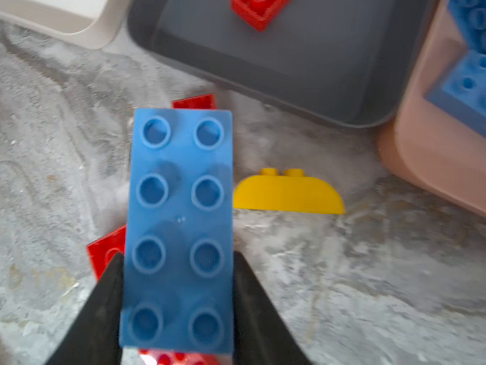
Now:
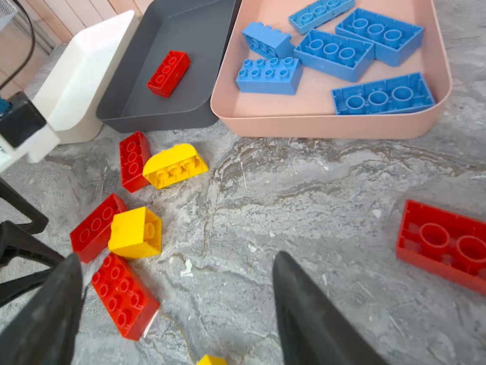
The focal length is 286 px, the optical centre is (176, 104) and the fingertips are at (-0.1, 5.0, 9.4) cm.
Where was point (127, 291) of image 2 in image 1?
out of view
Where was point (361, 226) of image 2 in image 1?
out of view
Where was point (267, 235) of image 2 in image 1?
[415, 356]
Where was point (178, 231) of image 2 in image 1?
[267, 290]
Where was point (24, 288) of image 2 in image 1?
out of view
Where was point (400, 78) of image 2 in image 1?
out of view
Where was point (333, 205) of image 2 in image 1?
out of view
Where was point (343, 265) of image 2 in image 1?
out of view
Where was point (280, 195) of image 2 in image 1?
[446, 305]
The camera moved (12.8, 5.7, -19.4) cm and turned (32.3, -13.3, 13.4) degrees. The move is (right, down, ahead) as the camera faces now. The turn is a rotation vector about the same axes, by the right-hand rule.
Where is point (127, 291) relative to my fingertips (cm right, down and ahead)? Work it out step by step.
In image 1: out of view, so can't triangulate
Depth ≈ 24.2 cm
Right of the camera ≈ -4.1 cm
Down from the camera ≈ 14.9 cm
From the fingertips = (right, down, depth) - fingertips = (-4.1, 14.9, 24.2) - (-0.1, 5.0, 9.4) = (-4.0, 9.9, 14.8) cm
Between the fingers? no
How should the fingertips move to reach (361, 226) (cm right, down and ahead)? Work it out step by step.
In image 1: out of view, so can't triangulate
Depth ≈ 20.6 cm
Right of the camera ≈ 13.4 cm
Down from the camera ≈ 8.3 cm
From the fingertips = (right, down, depth) - fingertips = (13.4, 8.3, 20.6) - (-0.1, 5.0, 9.4) = (13.5, 3.3, 11.2) cm
Between the fingers? no
